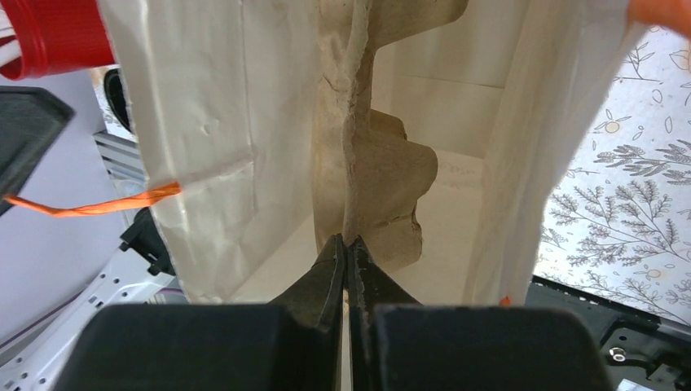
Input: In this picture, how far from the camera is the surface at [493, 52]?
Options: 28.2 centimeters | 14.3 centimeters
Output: 28.2 centimeters
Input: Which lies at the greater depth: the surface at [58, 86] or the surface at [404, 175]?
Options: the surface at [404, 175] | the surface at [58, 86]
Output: the surface at [58, 86]
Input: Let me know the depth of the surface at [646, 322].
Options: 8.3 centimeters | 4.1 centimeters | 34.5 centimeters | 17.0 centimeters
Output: 34.5 centimeters
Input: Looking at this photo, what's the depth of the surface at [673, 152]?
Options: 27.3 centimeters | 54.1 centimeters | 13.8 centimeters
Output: 27.3 centimeters
